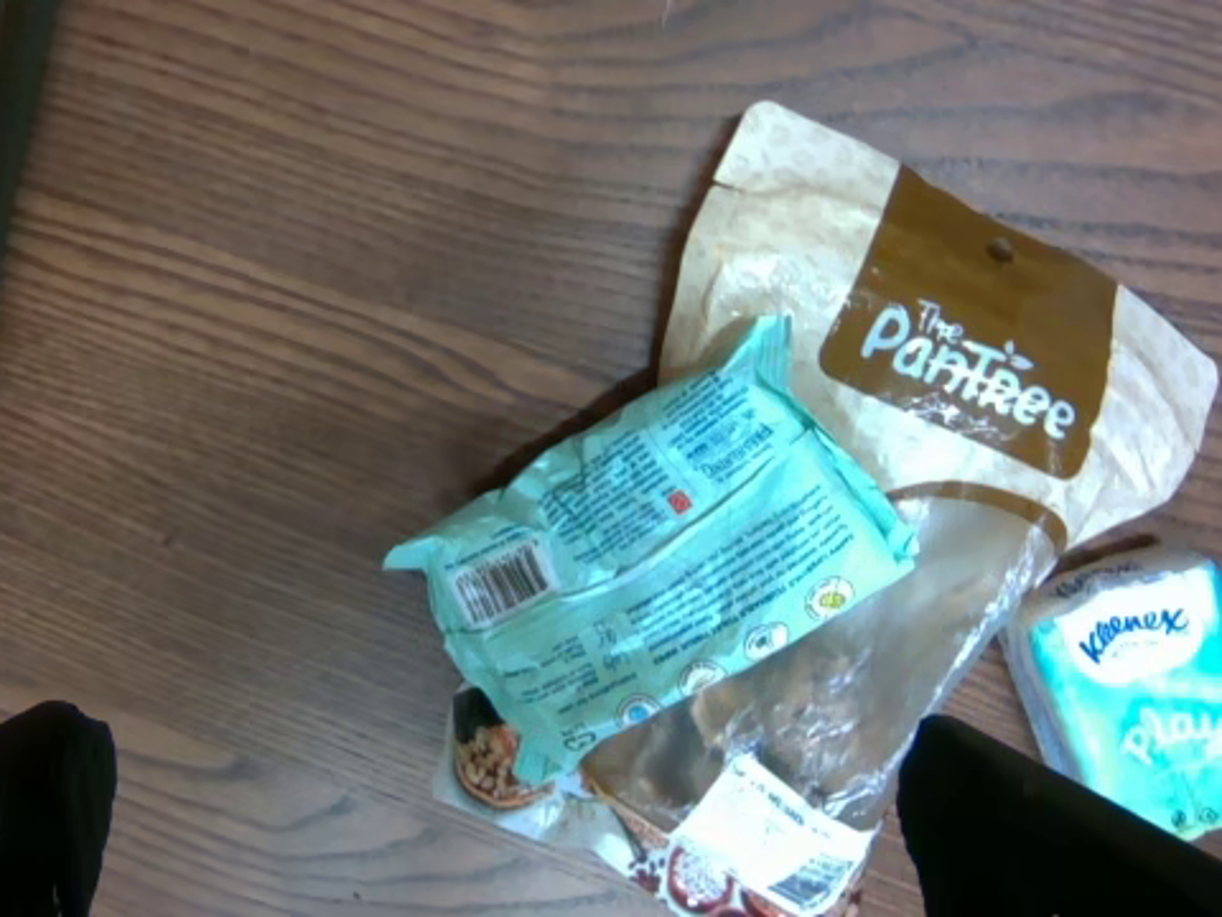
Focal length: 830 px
> Imagine looking back at the camera from the far side of the scene. Would the brown PanTree pouch be on your left or right compared to the teal packet near column 693, row 531?
left
> If the picture were mirrored top-to-bottom, would the brown PanTree pouch then sit nearer the bottom edge than the teal packet near column 693, row 531?
yes
> Moving rightward in the image from the teal packet near column 693, row 531, is the gripper heading away from or toward the brown PanTree pouch?
toward
